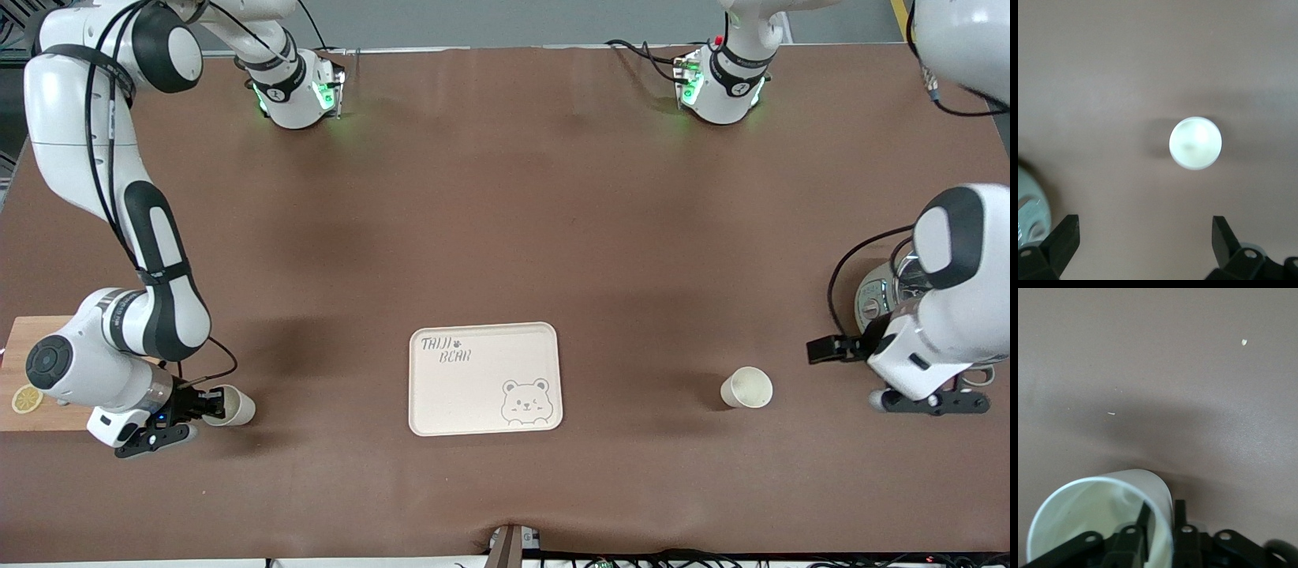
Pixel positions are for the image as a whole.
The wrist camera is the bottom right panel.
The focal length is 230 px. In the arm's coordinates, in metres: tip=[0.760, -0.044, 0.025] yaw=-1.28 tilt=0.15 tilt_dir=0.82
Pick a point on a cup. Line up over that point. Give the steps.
Cup: at (1091, 513)
Spot straight below the gripper: (1168, 499)
Gap right in the picture ~ -0.052 m
Gap up in the picture ~ 0.000 m
Picture right, in the arm's axes = (cos(yaw), sin(yaw)) = (cos(-1.28), sin(-1.28)) = (0.287, -0.958)
Picture up, in the arm's axes = (-sin(yaw), cos(yaw)) = (0.958, 0.287)
Move = gap right * picture right + gap up * picture up = -0.052 * (0.287, -0.958) + 0.000 * (0.958, 0.287) = (-0.015, 0.050) m
Goal = tip + move = (0.760, -0.044) + (-0.015, 0.050) = (0.745, 0.006) m
Distance to move = sqrt((-0.015)**2 + 0.050**2) = 0.052 m
Already lined up (within 0.02 m)? 0.052 >= 0.02, so no
